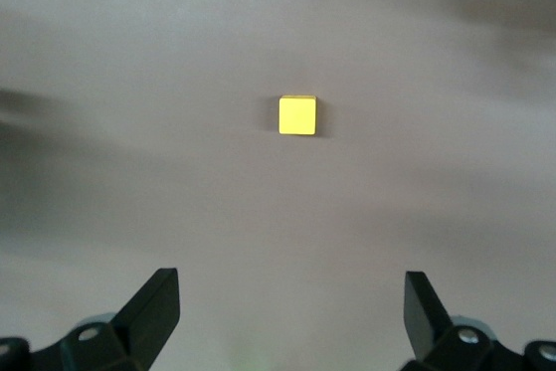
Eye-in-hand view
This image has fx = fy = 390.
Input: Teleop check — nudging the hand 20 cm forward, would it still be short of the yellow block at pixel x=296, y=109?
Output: yes
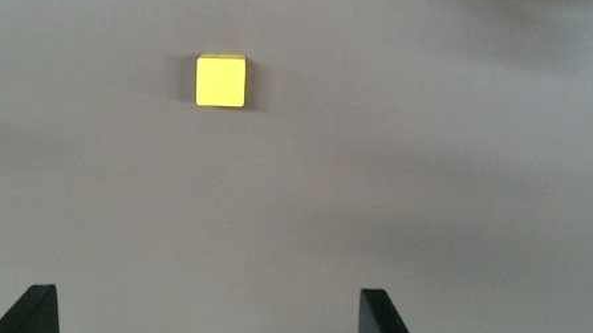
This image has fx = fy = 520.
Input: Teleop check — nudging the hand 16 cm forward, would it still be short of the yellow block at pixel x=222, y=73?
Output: yes
